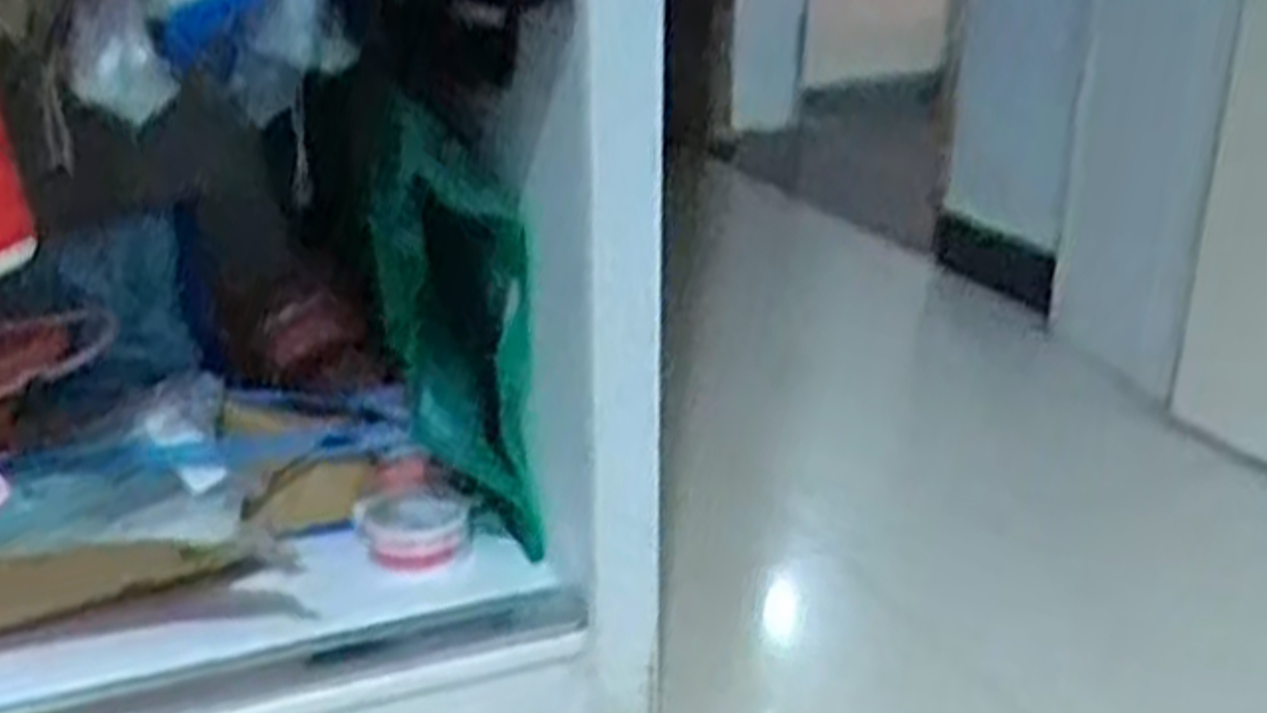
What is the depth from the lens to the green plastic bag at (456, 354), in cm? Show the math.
Opposite edges: (395, 91), (540, 559)
Actual size across the view ≈ 36.6 cm
Size in the image = √((540 − 395)² + (559 − 91)²) = 490 px
Focal length ≈ 1580 px
Depth = focal length × actual size / size in the image = 1580 × 36.6 / 490 = 118.0 cm
